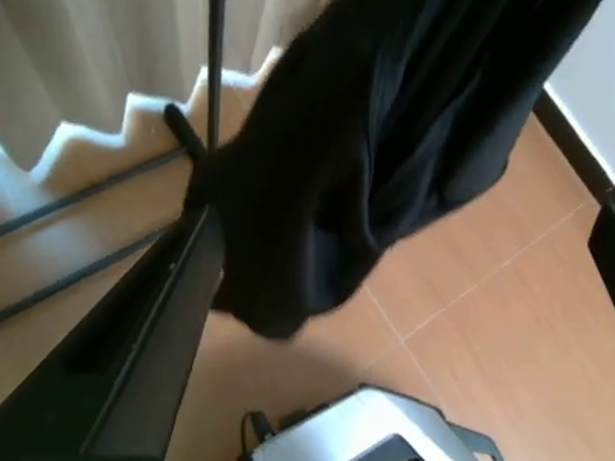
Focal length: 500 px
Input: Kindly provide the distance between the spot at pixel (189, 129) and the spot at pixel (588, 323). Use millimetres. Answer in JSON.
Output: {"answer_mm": 1174}
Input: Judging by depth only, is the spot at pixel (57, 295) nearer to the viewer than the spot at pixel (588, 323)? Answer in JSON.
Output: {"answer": true}
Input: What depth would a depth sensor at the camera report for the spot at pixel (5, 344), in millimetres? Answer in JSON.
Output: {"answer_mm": 1066}
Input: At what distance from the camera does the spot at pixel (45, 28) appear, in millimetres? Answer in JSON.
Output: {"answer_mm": 899}
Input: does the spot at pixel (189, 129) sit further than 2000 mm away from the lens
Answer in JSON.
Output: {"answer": false}
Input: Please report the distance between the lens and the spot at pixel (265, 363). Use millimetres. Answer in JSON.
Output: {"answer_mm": 1124}
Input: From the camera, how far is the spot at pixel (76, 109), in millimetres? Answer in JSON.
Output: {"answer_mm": 1142}
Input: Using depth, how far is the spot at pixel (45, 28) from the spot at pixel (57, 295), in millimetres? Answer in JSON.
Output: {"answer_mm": 525}
